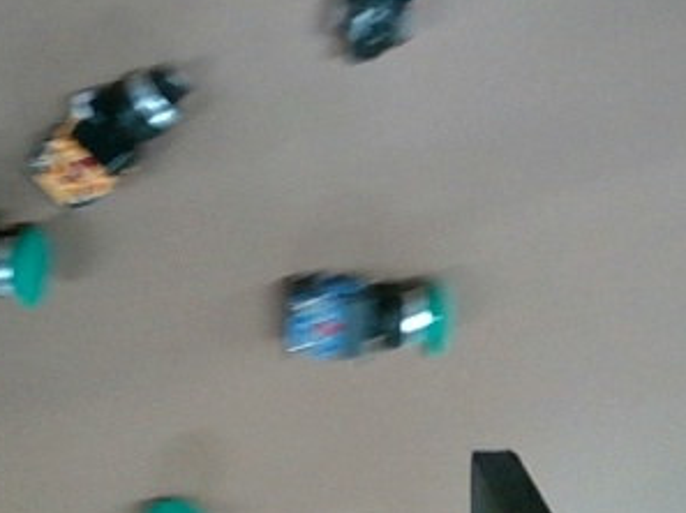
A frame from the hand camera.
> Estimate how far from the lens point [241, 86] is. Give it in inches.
Depth: 16.1 inches.
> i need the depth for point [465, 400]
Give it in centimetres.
Looks like 51.3 centimetres.
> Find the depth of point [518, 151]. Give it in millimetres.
Roughly 444 millimetres from the viewpoint.
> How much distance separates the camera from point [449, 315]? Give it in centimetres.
Roughly 48.4 centimetres from the viewpoint.
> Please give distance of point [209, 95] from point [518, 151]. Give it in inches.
Roughly 6.1 inches.
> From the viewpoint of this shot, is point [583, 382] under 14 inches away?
no
